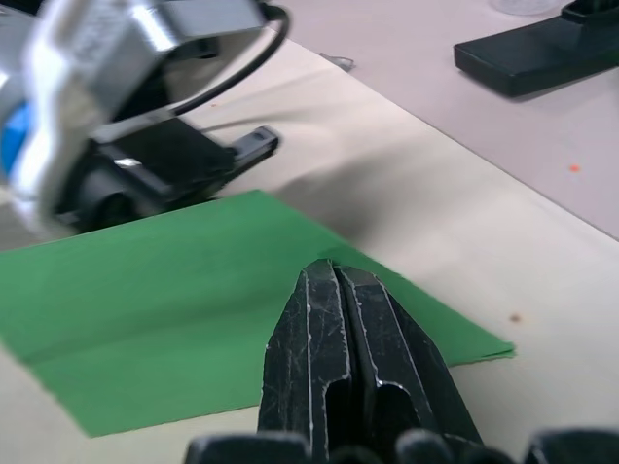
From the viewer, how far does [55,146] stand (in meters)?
0.111

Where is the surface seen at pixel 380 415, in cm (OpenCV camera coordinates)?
(1.1, 2.9, 6.0)

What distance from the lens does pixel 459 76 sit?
23.9cm

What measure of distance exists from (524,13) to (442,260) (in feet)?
0.833

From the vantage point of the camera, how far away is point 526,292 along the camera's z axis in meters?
0.129

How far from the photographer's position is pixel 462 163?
17.9cm

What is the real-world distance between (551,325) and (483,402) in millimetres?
36

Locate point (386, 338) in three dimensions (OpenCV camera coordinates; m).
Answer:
(0.014, 0.019, 0.067)

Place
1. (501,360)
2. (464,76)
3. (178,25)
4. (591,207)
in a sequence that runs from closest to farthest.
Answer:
1. (178,25)
2. (501,360)
3. (591,207)
4. (464,76)

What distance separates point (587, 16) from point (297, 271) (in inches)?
10.55

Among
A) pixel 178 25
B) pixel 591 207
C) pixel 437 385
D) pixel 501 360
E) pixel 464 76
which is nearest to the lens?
pixel 437 385

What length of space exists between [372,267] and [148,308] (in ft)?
0.206

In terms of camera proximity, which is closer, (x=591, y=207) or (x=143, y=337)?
(x=143, y=337)

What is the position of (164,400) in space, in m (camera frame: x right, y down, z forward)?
(-0.046, 0.054, 0.121)

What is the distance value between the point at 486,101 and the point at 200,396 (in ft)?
0.684

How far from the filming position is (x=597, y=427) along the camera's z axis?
0.327 feet

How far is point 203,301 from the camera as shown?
0.106 metres

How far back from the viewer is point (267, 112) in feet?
0.748

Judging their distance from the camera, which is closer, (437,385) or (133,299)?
(437,385)

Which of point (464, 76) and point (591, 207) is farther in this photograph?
point (464, 76)

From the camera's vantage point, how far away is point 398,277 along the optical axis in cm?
10.3

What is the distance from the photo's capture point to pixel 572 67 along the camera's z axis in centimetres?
22.0

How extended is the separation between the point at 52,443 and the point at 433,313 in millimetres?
128
